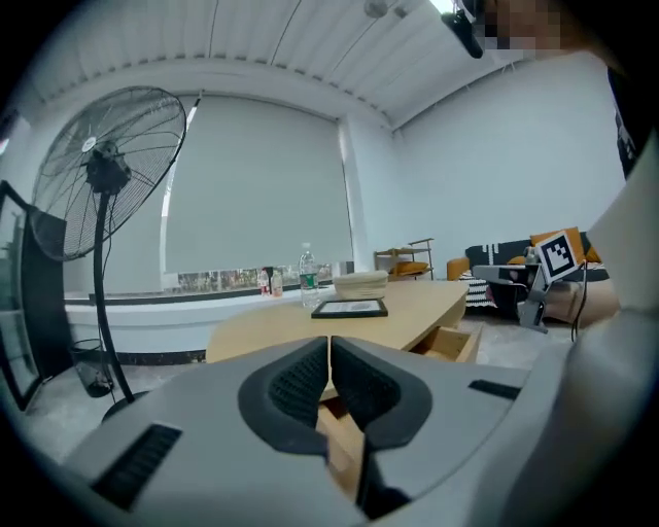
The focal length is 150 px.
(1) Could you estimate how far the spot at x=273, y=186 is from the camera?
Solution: Roughly 138.7 cm.
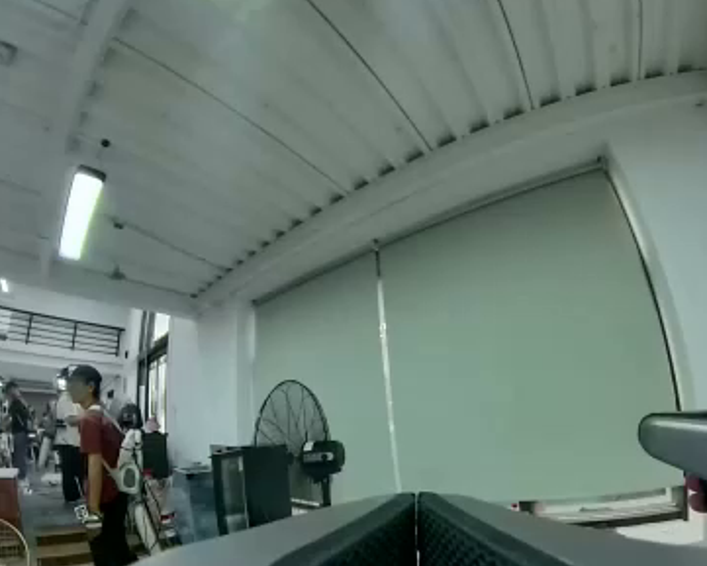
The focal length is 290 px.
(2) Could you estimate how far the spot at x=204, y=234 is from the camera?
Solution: Roughly 292.1 cm.
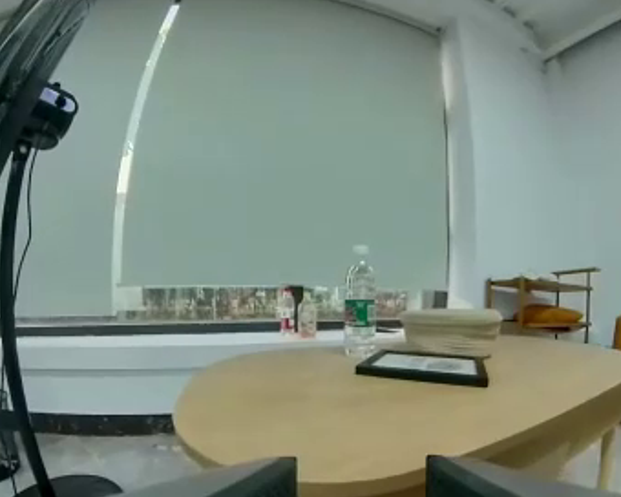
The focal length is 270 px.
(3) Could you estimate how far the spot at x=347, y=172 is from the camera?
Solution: Roughly 157.2 cm.
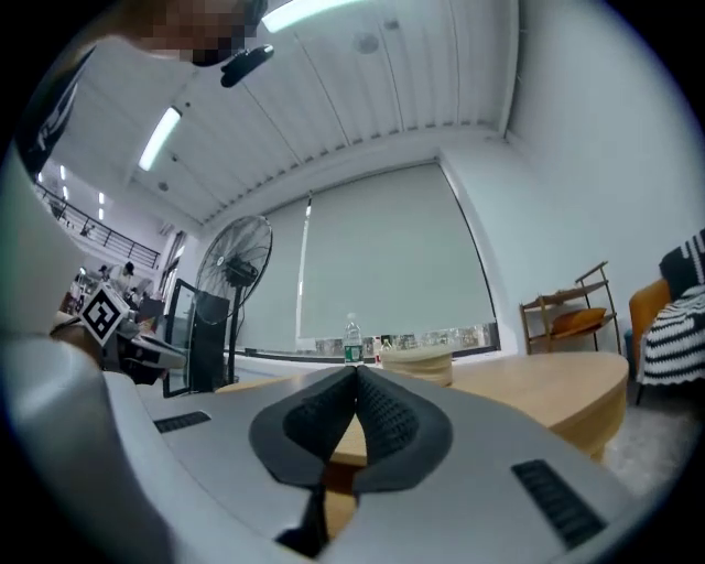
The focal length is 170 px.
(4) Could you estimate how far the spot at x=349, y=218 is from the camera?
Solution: Roughly 190.9 cm.
